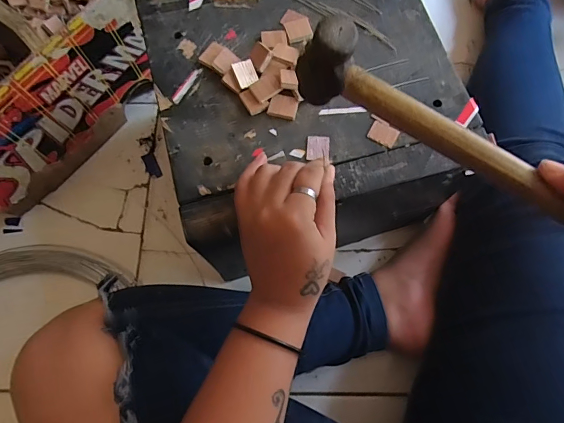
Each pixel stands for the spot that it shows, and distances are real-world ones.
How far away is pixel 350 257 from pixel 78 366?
330 millimetres

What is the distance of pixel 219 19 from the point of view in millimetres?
401

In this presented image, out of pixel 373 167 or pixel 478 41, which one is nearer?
pixel 373 167

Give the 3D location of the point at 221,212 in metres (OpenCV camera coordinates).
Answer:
(-0.051, 0.001, 0.339)

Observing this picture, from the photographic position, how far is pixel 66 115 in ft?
1.676

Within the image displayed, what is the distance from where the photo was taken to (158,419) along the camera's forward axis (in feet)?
1.119

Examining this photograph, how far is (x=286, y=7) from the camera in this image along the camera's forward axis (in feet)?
1.322

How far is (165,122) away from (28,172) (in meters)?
0.261

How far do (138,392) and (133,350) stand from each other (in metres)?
0.034

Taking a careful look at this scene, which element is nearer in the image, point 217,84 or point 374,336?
point 217,84

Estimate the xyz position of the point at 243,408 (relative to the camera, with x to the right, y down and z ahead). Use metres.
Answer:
(-0.025, 0.128, 0.260)

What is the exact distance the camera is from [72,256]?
0.529 meters

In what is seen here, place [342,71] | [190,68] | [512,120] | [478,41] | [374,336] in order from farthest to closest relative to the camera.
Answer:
[478,41] → [512,120] → [374,336] → [190,68] → [342,71]

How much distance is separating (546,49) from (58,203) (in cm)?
71.5

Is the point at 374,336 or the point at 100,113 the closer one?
the point at 374,336

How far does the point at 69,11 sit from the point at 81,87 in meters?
0.095

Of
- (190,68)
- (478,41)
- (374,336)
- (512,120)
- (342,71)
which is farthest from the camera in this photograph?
(478,41)

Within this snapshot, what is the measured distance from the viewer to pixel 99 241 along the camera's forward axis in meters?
0.549

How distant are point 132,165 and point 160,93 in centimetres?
23.2

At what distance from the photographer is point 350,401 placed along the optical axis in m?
0.465

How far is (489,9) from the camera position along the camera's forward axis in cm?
59.9

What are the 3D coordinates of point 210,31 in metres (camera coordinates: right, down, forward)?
(-0.070, -0.178, 0.397)

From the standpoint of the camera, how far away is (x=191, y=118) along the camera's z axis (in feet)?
1.206
